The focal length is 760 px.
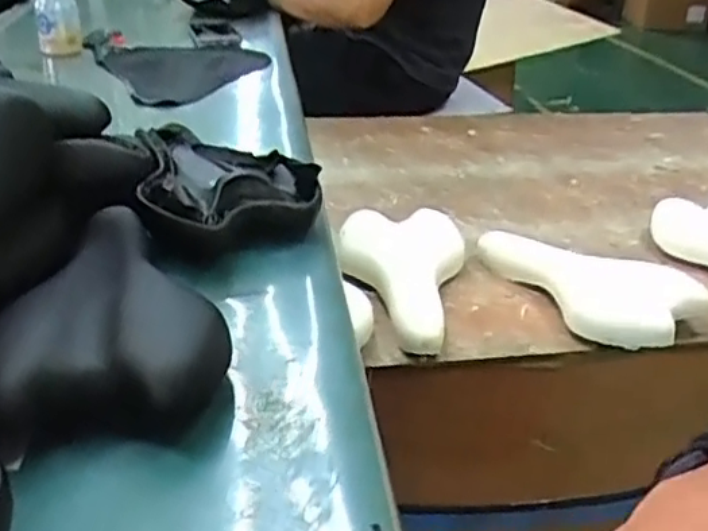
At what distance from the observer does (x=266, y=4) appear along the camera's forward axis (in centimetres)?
161.3

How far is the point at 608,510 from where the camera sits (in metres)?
1.02

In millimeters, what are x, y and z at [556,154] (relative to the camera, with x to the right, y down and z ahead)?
(366, -201, 1378)

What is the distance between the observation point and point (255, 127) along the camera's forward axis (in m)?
1.01

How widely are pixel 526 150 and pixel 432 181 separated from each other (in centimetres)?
28.3

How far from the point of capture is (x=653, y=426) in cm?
90.7

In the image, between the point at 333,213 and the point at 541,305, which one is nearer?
the point at 541,305

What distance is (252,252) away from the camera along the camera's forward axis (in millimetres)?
623

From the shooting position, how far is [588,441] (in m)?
0.92

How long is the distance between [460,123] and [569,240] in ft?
1.90

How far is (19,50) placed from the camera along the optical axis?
1.60m

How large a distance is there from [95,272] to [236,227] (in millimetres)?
141

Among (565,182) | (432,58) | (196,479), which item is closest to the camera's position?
(196,479)

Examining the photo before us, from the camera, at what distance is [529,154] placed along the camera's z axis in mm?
1421

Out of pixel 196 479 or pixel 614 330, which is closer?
pixel 196 479

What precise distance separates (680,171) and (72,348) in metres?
1.19

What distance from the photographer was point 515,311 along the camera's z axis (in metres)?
0.89

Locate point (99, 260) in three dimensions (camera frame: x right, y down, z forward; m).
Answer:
(-0.173, -0.003, 0.512)

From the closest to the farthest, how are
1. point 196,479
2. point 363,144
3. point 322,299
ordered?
point 196,479 < point 322,299 < point 363,144

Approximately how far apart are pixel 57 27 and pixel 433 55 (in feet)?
2.58

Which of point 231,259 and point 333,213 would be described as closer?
point 231,259

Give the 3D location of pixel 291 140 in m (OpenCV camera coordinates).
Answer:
(-0.082, -0.165, 1.000)

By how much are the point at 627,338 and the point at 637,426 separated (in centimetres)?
16.8
